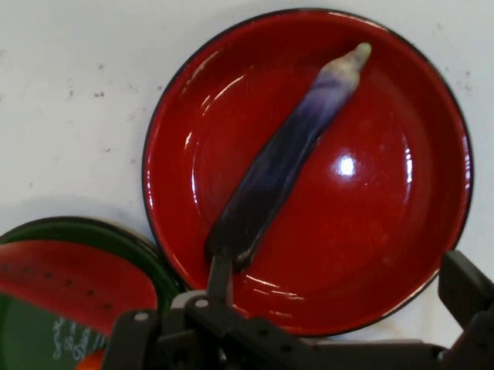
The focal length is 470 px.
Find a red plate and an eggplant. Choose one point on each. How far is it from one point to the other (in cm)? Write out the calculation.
Red plate: pixel (371, 216), depth: about 37.2 cm
Eggplant: pixel (263, 190), depth: about 35.2 cm
Difference across the image: about 8.9 cm
Depth difference = 37.2 - 35.2 = 2.0 cm
Total distance = sqrt(difference across the image^2 + depth difference^2) = sqrt(8.9^2 + 2.0^2) = 9.1 cm
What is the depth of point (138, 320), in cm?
11.9
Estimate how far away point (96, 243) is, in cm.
37.8
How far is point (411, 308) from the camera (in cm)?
36.9
